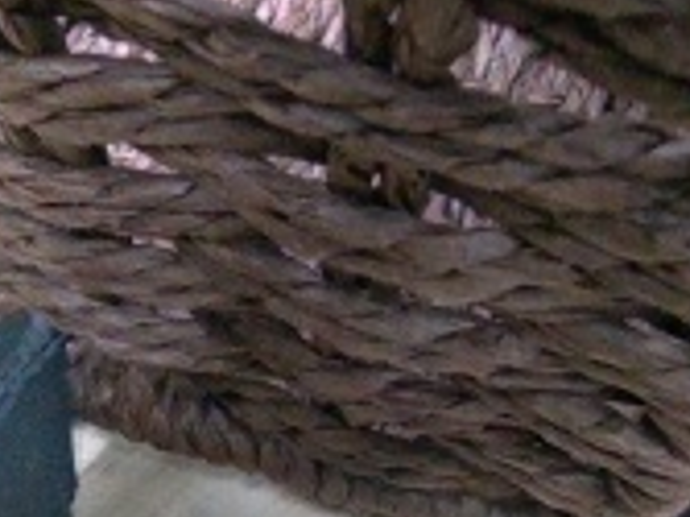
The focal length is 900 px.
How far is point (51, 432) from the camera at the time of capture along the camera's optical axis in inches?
3.07

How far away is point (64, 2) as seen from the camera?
0.180ft

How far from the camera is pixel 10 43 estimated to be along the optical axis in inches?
2.26

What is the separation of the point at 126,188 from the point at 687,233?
38mm

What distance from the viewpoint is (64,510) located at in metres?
0.082

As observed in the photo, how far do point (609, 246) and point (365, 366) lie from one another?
0.024 meters

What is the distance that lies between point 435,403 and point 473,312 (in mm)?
10

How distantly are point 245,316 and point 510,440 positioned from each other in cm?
2.4

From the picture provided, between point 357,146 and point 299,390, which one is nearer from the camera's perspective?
point 357,146

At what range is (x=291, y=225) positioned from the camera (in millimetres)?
62

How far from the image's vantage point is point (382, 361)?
6.9cm

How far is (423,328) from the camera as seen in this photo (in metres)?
0.064

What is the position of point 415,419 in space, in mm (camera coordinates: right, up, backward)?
(6, -13, -73)

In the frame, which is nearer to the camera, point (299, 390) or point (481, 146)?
point (481, 146)

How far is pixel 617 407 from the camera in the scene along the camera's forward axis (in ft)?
0.215

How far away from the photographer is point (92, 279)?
0.073m

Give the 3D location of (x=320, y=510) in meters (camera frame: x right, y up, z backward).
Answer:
(-0.003, -0.029, -0.101)

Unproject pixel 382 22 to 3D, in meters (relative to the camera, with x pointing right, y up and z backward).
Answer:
(0.002, 0.012, -0.049)

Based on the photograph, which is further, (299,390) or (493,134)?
(299,390)

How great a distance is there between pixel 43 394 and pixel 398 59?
45 mm

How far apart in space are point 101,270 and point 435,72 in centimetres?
3.6
